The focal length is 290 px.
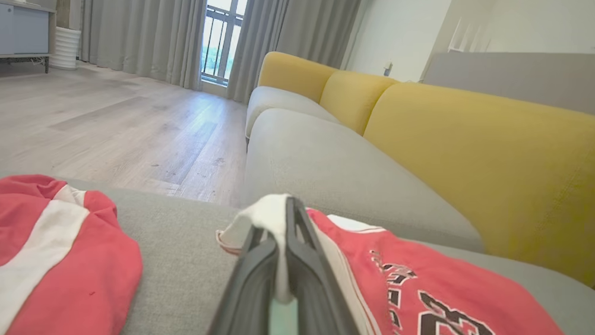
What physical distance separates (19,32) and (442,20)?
2728mm

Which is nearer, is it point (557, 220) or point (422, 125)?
point (557, 220)

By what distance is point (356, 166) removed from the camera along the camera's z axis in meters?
0.850

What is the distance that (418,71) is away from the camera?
1.880 metres

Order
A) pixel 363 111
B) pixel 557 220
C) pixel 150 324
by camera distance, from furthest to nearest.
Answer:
pixel 363 111 > pixel 557 220 > pixel 150 324

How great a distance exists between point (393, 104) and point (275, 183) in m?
1.018

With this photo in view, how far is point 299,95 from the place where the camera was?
2.511 metres

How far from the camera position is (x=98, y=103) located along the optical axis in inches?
73.72

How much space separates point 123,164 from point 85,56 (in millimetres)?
2751

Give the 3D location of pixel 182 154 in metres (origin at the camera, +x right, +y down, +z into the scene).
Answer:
(-0.603, -0.067, 1.490)

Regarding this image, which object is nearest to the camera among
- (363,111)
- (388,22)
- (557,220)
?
(557,220)

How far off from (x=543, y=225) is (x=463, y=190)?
23.1 centimetres

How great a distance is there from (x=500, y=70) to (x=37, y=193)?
158.0 cm

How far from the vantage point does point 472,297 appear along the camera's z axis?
305 mm

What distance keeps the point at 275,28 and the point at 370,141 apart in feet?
7.747

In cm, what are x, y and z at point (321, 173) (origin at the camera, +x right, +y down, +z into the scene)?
(5.8, 1.4, 71.2)

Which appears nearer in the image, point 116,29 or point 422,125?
point 422,125

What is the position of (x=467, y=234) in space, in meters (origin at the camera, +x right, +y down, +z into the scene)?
(0.402, 0.159, 0.698)

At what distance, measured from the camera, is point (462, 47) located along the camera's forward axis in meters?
1.729

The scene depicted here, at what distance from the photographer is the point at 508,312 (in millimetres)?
288

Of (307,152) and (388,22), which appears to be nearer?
(307,152)

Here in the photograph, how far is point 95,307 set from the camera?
0.160 meters

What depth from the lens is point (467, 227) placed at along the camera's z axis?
0.720 meters
